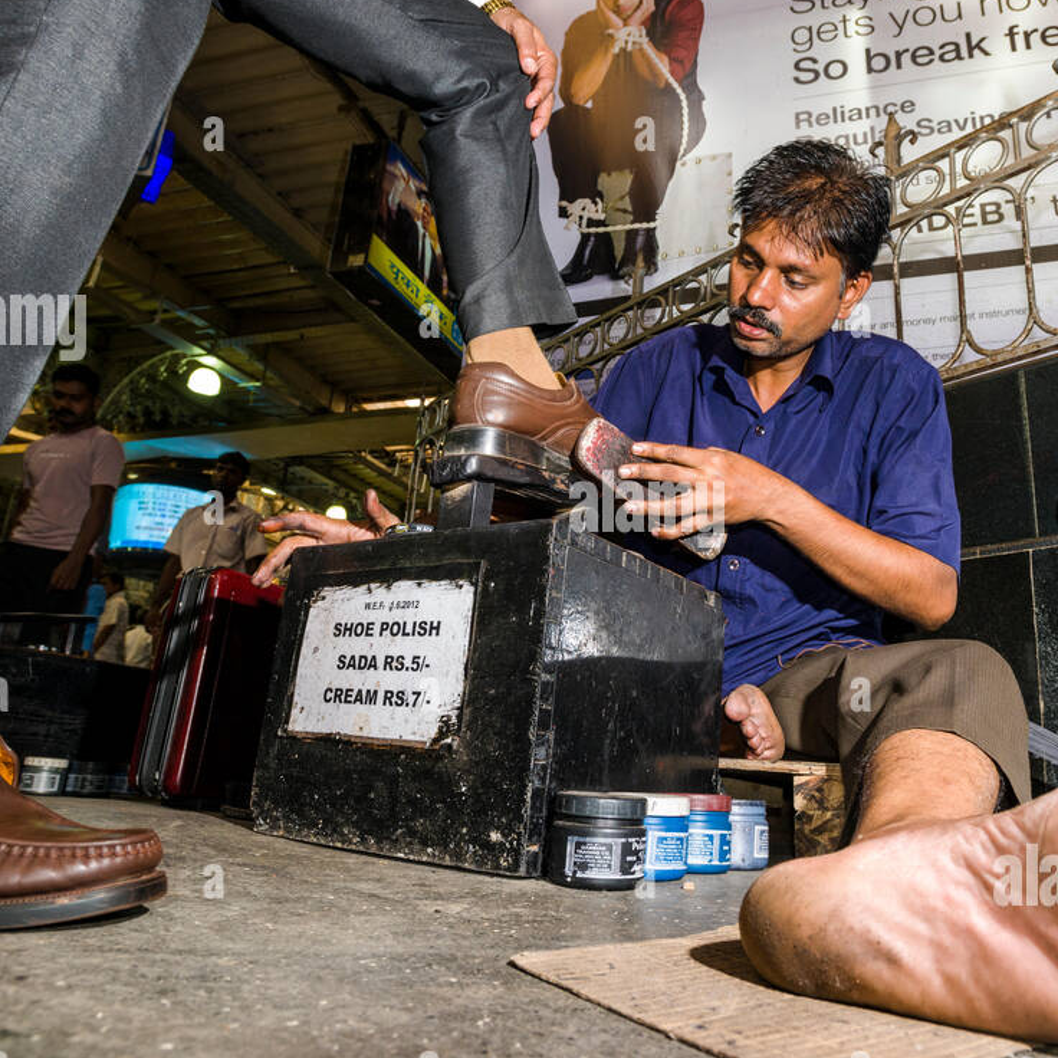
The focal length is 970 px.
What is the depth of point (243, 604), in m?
1.20
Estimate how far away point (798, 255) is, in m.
1.18
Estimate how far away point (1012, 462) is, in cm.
146.0
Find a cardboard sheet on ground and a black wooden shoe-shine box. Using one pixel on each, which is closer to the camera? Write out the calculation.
Cardboard sheet on ground: pixel (758, 1015), depth ≈ 48.6 cm
Black wooden shoe-shine box: pixel (479, 690), depth ≈ 80.3 cm
Comparison: 48.6 < 80.3
Answer: cardboard sheet on ground
